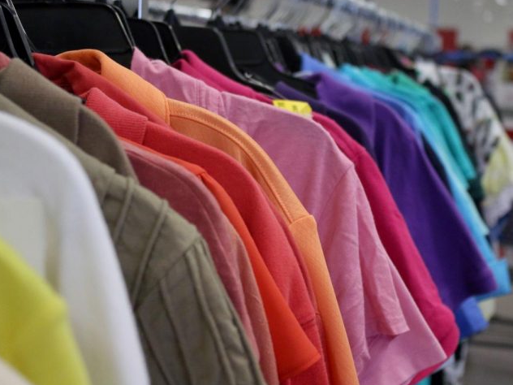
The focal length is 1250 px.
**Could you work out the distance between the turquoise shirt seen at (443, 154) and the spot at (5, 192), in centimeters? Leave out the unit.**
87.6

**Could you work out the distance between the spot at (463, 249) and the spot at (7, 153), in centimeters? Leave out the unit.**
68.0

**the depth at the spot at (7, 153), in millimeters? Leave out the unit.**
849

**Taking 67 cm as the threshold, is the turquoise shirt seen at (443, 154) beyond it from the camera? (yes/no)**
Yes.

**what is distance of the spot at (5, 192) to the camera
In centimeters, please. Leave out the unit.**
85.5

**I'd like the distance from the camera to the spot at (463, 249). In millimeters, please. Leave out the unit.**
1389

